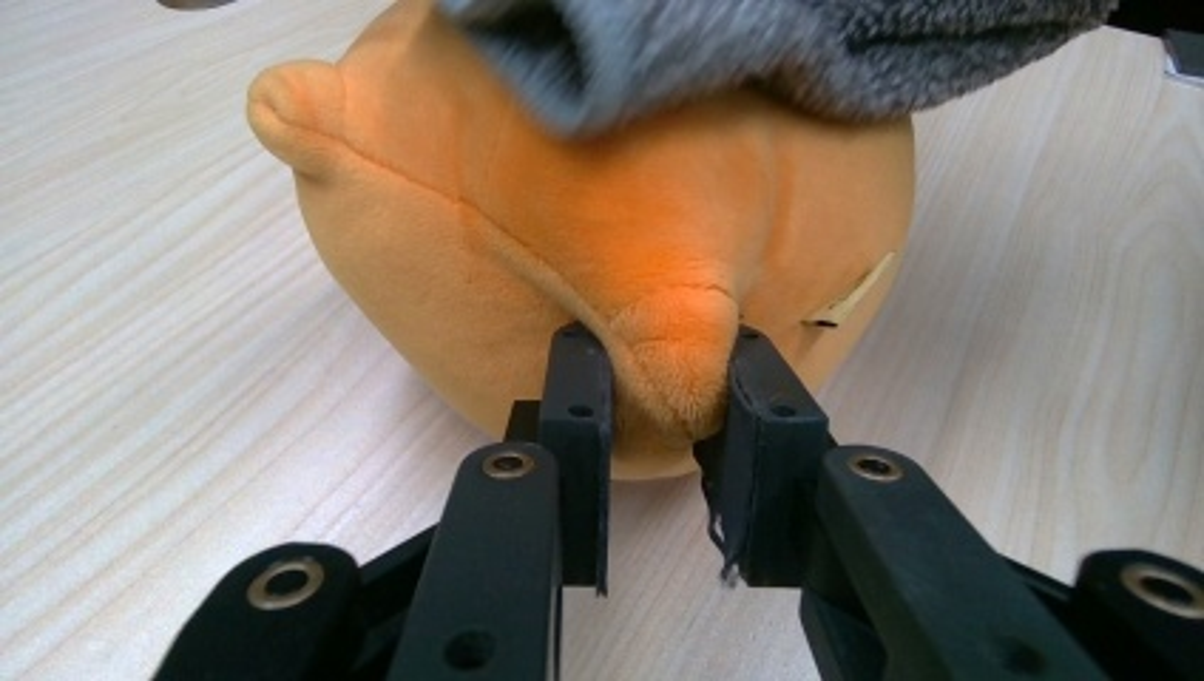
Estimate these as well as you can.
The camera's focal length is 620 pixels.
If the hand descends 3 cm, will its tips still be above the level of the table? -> Yes
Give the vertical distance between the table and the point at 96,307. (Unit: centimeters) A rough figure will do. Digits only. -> 0
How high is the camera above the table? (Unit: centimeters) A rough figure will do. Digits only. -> 15
